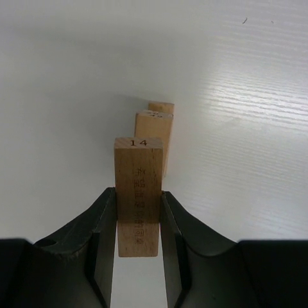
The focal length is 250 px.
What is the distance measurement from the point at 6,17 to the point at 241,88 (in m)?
0.25

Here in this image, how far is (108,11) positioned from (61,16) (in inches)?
1.92

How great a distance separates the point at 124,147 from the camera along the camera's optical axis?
0.12m

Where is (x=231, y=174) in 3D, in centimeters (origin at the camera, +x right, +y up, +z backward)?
(8.1, -2.1, -26.6)

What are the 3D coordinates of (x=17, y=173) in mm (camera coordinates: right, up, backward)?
(-168, -24, -301)

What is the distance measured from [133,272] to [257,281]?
319 millimetres

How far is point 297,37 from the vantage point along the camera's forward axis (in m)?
0.22

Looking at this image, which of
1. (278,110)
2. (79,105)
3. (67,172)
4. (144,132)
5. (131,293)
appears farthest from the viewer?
(131,293)

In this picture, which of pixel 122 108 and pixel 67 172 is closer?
pixel 122 108

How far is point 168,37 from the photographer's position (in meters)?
0.24

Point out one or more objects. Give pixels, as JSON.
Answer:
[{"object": "tower", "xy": [154, 138]}]

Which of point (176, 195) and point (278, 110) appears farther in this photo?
point (176, 195)

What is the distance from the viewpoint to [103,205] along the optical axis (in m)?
0.11

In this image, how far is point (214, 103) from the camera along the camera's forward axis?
0.815 feet

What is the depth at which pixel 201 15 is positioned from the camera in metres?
0.23

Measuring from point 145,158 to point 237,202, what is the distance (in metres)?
0.18

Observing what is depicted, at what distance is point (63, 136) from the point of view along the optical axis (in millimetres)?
279

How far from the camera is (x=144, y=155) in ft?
0.40
